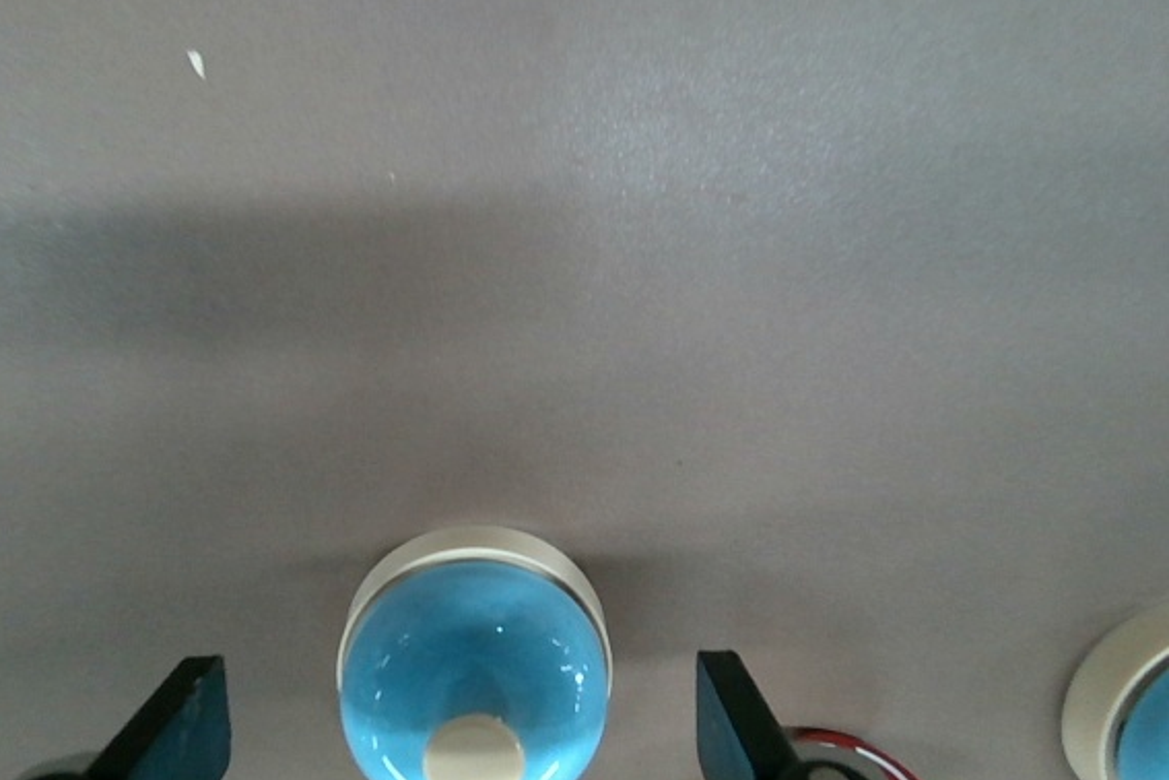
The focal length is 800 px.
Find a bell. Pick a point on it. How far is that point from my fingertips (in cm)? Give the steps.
Where the fingertips would meet: pixel (461, 667), depth: about 16.4 cm
Bell: pixel (473, 679), depth: about 15.8 cm
Forward = object depth - fingertip depth = 15.8 - 16.4 = -0.6 cm
Right of the fingertips: about 0.3 cm
Down from the fingertips: about 0.0 cm
Straight-line distance = sqrt(forward^2 + right^2 + down^2) = sqrt((-0.6)^2 + 0.3^2 + 0.0^2) = 0.7 cm
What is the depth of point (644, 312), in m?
0.178
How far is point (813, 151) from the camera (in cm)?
17.2
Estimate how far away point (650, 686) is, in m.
0.199
